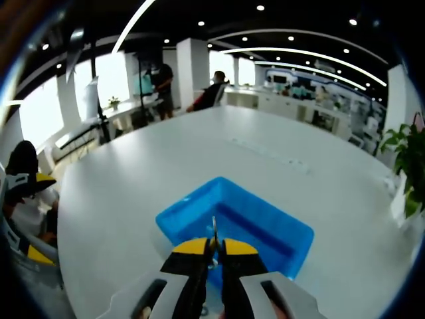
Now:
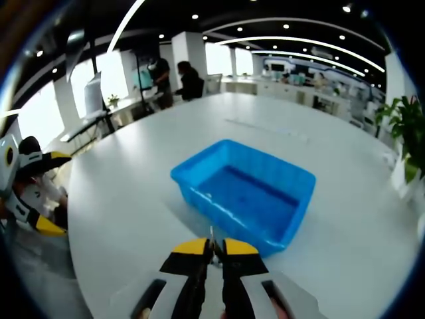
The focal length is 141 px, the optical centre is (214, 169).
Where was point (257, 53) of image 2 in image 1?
[261, 64]
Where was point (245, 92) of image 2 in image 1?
[246, 106]
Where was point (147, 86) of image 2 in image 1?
[148, 92]
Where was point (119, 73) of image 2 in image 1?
[121, 75]
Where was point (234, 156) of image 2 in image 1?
[227, 195]
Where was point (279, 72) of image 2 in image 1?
[281, 84]
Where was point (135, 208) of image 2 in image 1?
[122, 241]
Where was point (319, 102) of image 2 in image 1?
[319, 115]
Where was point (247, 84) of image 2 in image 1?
[248, 95]
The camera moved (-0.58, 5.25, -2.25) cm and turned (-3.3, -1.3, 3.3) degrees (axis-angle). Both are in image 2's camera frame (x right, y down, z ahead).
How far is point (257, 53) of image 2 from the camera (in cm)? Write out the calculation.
Match in image 1: (261, 64)
Lens distortion: too large to triangulate
Estimated depth: about 342.7 cm
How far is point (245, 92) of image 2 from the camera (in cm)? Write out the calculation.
Match in image 1: (246, 106)
Lens distortion: too large to triangulate
Estimated depth: about 266.7 cm
